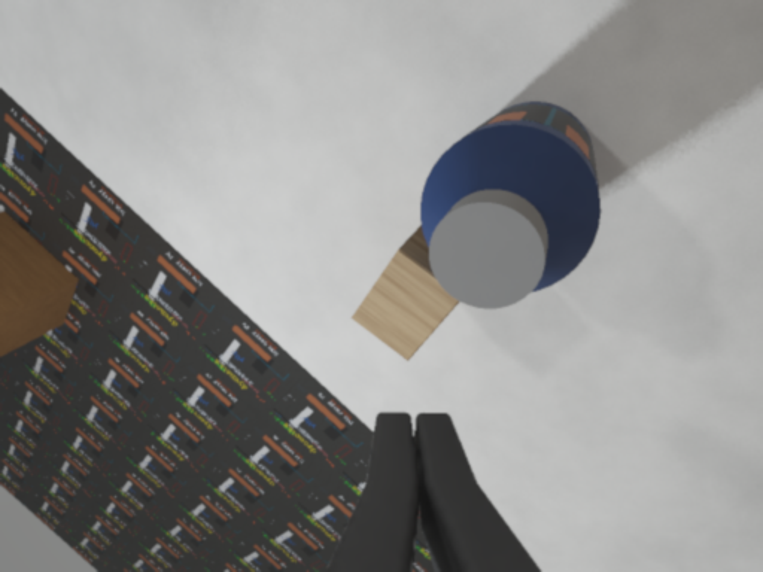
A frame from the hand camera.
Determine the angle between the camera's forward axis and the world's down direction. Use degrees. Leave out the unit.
34
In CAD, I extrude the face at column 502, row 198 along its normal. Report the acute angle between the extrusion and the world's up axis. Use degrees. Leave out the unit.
90
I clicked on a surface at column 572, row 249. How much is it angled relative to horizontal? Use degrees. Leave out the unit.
57
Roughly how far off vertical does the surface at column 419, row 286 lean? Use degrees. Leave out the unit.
90
